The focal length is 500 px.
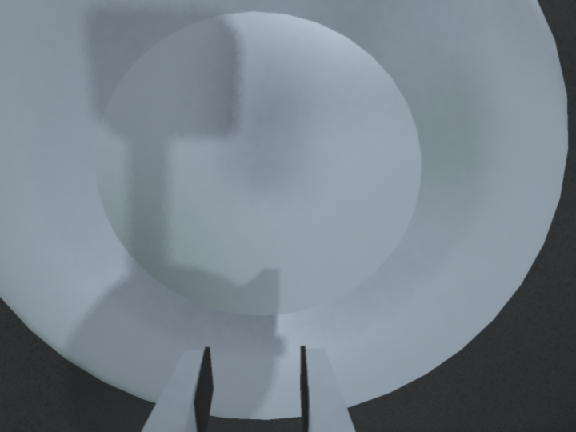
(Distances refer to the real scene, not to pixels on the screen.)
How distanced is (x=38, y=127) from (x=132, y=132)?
3.4 centimetres

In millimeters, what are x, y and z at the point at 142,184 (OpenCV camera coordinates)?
(-60, -13, 205)

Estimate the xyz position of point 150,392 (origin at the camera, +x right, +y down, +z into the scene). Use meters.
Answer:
(-0.065, 0.083, 0.234)

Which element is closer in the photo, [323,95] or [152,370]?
[323,95]

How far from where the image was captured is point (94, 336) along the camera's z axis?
224mm

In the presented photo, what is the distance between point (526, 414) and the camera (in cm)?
27.6

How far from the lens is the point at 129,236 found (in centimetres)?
21.6

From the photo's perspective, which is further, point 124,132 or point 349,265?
point 349,265

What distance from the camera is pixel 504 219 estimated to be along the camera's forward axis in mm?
202

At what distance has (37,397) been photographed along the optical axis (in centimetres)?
26.2

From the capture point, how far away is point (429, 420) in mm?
277

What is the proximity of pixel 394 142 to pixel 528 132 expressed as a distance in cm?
4.9

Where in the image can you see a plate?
(273,184)

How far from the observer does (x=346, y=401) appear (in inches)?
9.42

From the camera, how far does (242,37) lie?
180 millimetres

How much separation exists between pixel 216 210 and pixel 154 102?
0.166ft

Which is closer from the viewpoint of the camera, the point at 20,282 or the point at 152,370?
the point at 20,282

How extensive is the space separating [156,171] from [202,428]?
4.19 inches
